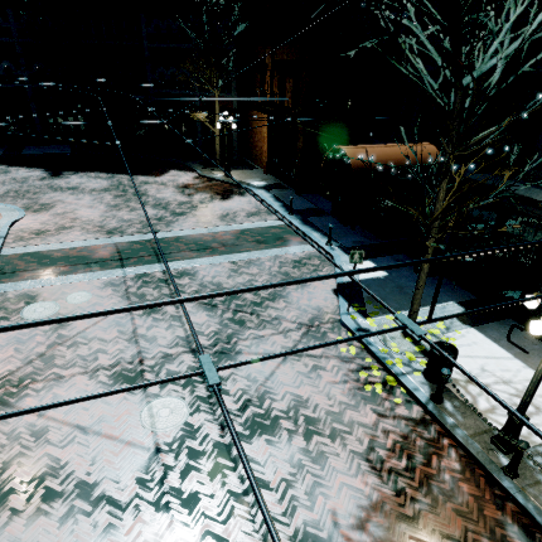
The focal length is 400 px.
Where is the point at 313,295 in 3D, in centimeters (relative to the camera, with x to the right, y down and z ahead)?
(138, 86, 1318)

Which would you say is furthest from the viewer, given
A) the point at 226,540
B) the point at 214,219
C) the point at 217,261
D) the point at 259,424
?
the point at 214,219

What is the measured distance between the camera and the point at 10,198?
70.5 ft

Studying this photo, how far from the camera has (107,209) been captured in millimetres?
20263

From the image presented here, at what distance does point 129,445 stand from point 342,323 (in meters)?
6.60

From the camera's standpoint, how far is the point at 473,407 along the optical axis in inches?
306

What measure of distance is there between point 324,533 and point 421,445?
2.83 meters

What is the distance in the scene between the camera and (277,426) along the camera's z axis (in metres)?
8.13

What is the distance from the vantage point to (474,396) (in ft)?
29.2

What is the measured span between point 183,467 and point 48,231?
14.0m

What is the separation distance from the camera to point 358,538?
6.06 meters

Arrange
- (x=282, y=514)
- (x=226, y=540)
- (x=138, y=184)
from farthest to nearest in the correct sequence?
1. (x=138, y=184)
2. (x=282, y=514)
3. (x=226, y=540)

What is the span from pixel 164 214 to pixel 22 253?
6.47 m

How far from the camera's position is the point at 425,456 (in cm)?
754

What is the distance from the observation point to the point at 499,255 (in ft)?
40.1

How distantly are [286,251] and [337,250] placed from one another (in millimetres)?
2009

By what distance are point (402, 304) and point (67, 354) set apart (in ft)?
31.7

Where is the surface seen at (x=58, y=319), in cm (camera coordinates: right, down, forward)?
(-88, 21, 167)

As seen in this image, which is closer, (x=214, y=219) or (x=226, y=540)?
(x=226, y=540)

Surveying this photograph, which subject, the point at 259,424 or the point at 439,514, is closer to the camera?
the point at 439,514

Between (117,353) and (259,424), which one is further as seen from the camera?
(117,353)

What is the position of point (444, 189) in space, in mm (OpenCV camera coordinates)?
(3815, -1740, 9111)

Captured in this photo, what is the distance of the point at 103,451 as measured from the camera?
7.44 metres
